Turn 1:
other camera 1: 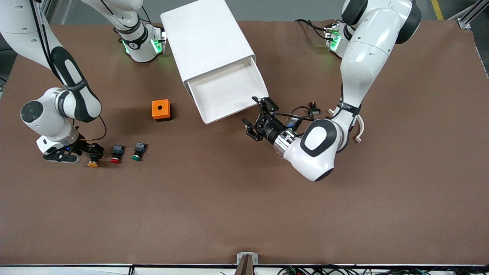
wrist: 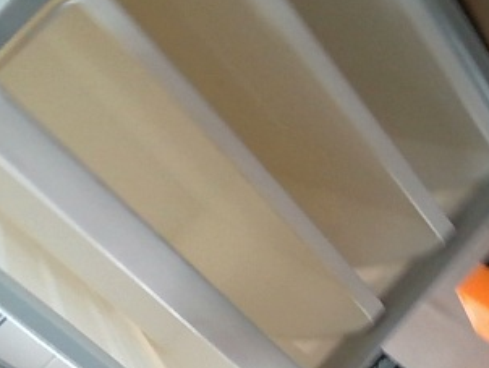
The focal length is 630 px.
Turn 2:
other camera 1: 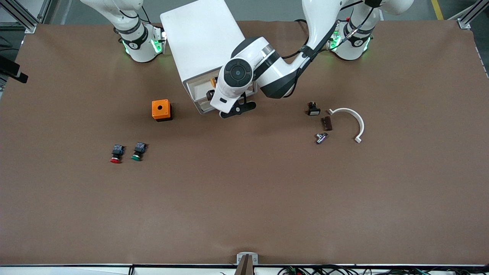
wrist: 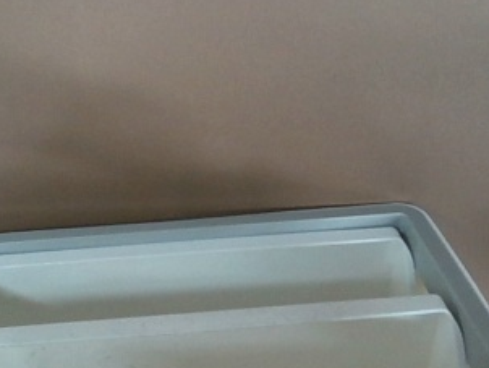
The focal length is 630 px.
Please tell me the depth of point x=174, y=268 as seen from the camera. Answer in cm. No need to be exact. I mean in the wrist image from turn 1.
I'd say 16 cm.
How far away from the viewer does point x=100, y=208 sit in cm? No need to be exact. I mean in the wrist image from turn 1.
The depth is 15 cm.
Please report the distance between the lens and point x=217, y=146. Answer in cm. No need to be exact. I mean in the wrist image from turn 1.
Point x=217, y=146 sits about 33 cm away.
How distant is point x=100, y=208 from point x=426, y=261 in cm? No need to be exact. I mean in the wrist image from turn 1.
Approximately 30 cm.
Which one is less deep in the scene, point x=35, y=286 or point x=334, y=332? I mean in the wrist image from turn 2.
Point x=334, y=332 is nearer.
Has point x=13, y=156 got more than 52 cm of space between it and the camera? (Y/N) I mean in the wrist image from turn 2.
N
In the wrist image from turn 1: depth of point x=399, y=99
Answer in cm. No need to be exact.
41 cm from the camera.
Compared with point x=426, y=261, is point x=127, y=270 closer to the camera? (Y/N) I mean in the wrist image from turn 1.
Y
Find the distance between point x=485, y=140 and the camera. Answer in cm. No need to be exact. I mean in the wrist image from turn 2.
It's about 35 cm away.
